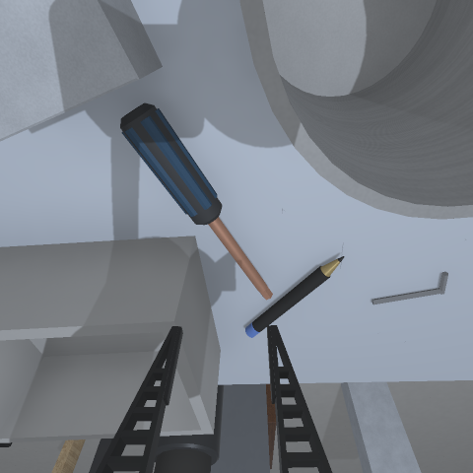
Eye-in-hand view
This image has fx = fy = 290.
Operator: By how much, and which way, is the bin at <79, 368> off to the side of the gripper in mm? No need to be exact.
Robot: 140 mm to the left
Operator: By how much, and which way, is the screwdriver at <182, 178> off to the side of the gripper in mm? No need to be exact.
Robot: 22 mm to the left
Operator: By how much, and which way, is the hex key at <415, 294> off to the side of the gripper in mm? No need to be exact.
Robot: 141 mm to the right
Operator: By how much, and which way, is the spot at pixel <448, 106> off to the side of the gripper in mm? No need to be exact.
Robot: 75 mm to the right
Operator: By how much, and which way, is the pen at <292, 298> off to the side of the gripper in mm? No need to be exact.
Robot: 43 mm to the right
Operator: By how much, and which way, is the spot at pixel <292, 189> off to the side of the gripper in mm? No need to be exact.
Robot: 38 mm to the right
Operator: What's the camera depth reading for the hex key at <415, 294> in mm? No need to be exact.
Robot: 229 mm
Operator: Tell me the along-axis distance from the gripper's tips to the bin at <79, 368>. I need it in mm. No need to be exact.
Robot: 60 mm
